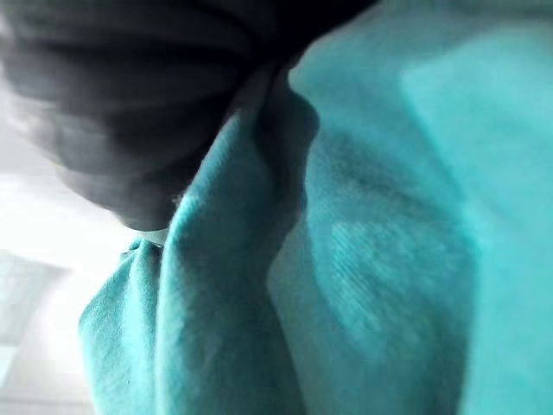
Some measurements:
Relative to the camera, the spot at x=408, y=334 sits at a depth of 4 cm.
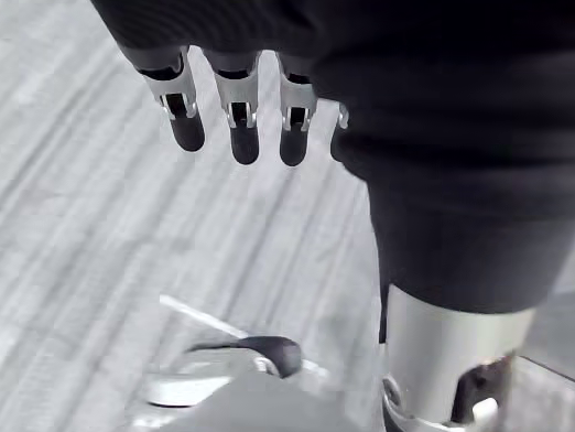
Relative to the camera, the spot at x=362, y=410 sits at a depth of 56 cm.
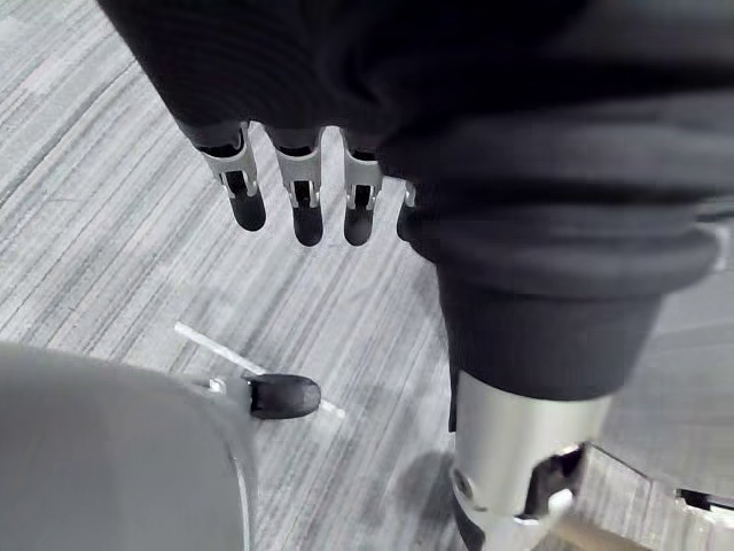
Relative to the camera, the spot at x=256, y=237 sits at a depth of 59 cm.
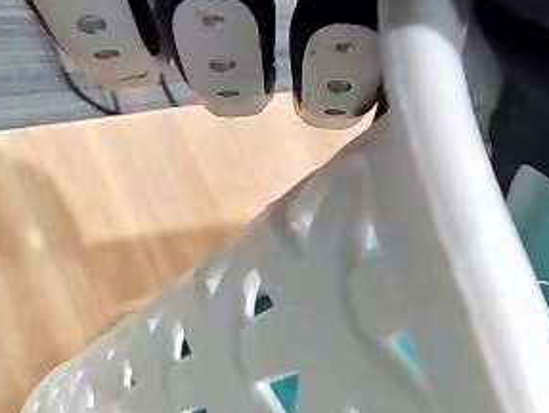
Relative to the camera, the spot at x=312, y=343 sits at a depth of 8 cm.
